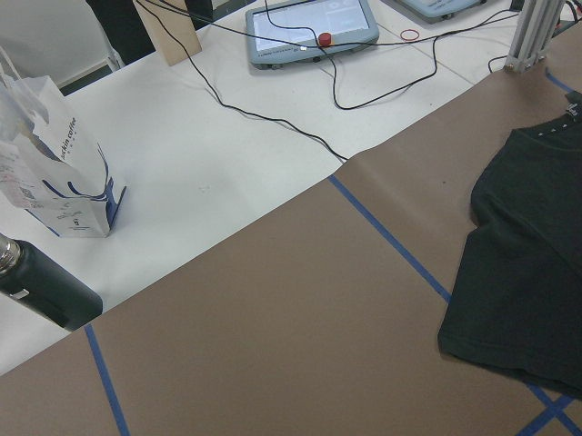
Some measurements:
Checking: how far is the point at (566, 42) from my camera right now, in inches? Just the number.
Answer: 28.7
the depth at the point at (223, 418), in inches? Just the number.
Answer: 19.0
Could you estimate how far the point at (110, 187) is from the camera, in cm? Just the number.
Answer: 75.3
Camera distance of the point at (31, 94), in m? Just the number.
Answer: 0.567
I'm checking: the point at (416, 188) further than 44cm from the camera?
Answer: Yes.
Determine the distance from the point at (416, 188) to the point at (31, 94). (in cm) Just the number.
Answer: 54.8
